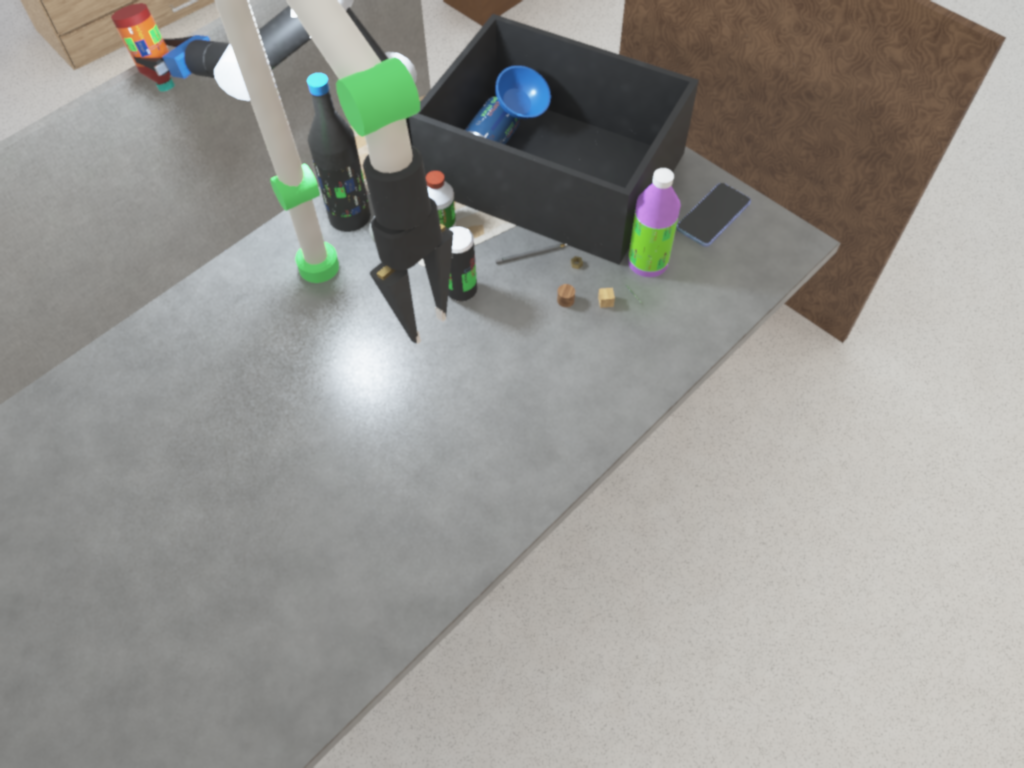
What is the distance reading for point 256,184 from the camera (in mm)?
2034

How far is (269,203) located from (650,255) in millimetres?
1006

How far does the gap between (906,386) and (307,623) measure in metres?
1.593

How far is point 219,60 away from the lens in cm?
147.7

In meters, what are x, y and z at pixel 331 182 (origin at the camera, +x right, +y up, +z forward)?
(-0.299, 0.334, 1.514)

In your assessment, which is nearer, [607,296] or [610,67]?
[607,296]

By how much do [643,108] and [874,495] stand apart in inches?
40.43

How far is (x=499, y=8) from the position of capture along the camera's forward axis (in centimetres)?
293.1

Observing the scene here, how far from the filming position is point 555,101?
174.4 cm

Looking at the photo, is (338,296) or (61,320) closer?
(338,296)

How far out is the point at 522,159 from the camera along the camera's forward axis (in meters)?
1.477

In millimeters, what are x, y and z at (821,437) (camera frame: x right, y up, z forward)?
(723, -125, 2133)

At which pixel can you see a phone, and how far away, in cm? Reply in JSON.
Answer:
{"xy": [713, 214], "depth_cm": 161.9}

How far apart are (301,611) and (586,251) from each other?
2.493 feet

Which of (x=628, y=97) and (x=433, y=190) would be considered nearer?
(x=433, y=190)

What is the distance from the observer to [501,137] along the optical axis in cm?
166.0

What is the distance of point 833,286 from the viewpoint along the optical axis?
2169 millimetres

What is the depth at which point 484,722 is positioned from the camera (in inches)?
71.05
